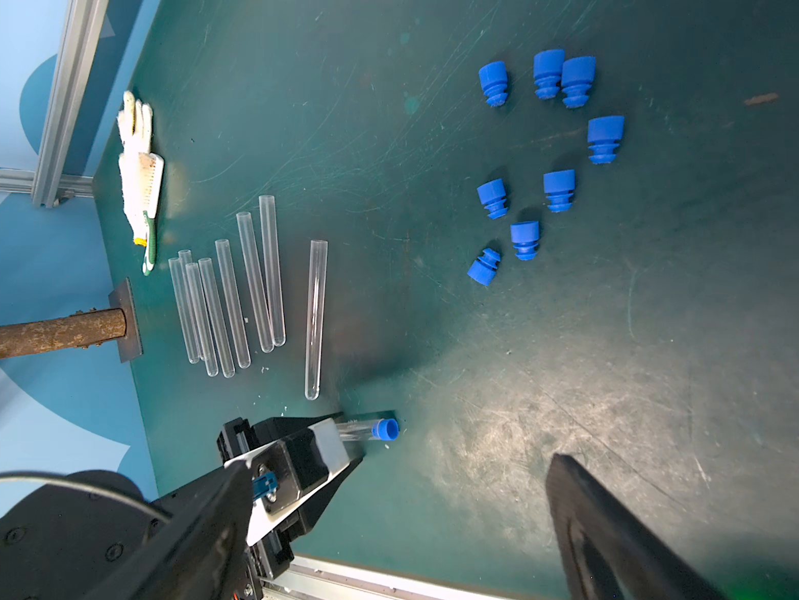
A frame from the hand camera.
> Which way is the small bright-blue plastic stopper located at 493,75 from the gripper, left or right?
Right
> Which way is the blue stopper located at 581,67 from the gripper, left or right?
Right
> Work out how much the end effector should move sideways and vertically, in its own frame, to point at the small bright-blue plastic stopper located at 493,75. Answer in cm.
5.7 centimetres to the right; 10.1 centimetres up
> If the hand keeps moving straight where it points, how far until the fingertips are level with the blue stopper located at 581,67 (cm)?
14.3 centimetres
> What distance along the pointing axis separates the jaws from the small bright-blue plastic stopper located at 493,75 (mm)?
172 millimetres
